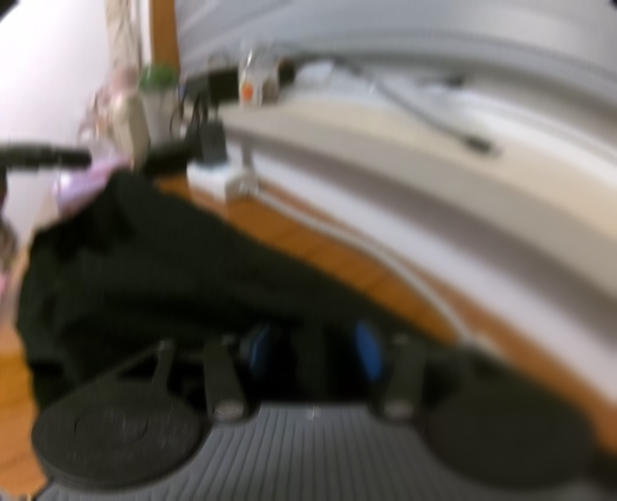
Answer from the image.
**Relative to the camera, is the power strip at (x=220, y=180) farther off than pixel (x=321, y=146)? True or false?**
True

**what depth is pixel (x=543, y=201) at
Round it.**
9 centimetres

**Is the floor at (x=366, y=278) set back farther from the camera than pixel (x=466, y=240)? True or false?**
True

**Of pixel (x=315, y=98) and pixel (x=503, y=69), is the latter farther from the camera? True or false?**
False

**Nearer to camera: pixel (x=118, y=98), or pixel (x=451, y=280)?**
Pixel (x=451, y=280)

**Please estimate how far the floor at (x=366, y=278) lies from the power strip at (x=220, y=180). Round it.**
22 centimetres

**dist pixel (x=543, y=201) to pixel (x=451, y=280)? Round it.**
11 centimetres

